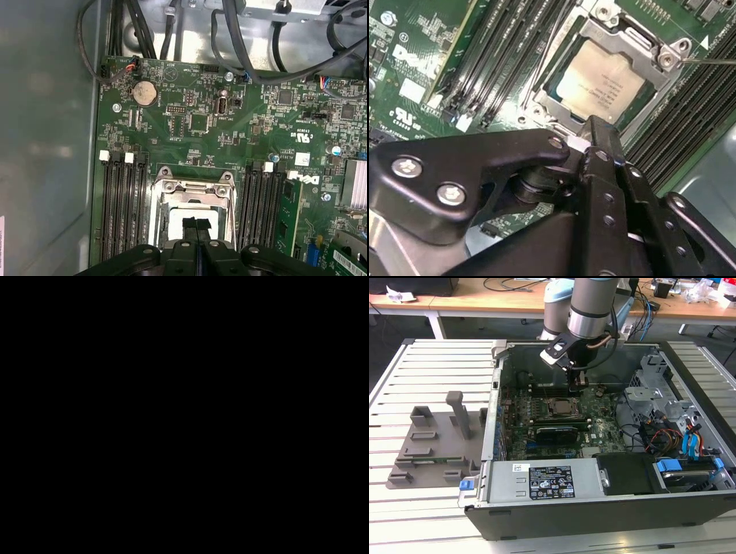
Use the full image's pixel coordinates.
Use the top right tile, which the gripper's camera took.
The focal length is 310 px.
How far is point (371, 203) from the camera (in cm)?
6.6
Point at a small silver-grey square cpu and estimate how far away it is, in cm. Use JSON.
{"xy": [598, 83], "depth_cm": 18.6}
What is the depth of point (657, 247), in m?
0.08
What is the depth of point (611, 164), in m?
0.13
